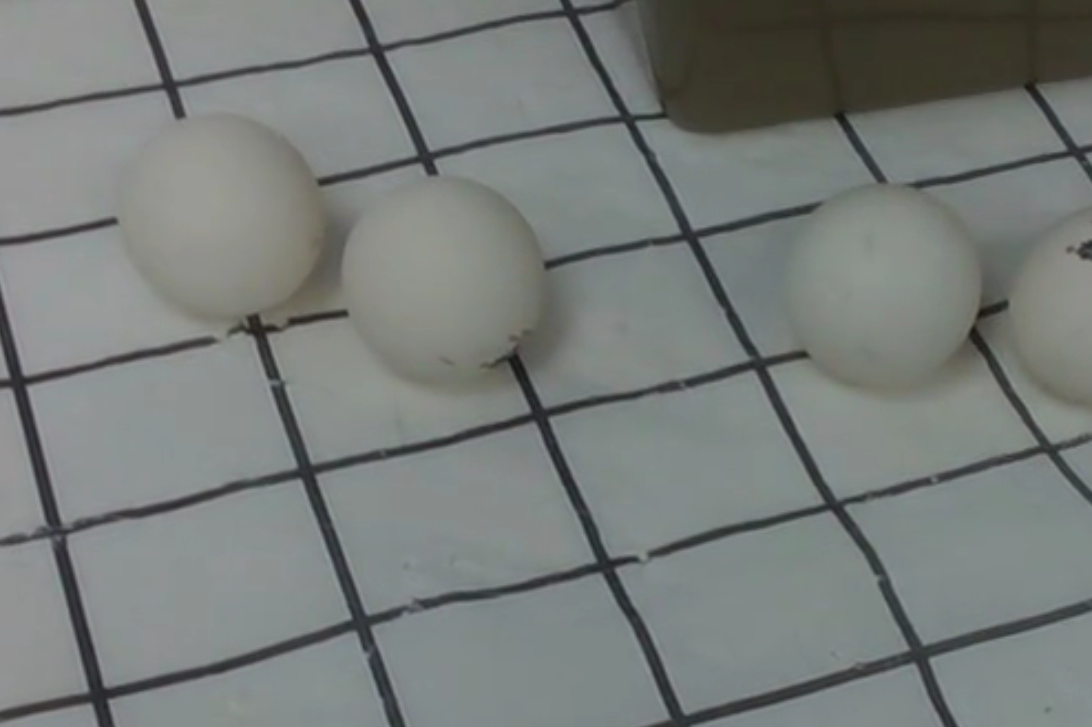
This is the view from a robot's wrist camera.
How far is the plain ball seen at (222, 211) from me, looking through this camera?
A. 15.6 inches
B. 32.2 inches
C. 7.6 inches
A
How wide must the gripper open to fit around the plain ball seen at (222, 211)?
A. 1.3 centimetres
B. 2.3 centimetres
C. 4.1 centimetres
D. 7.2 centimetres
C
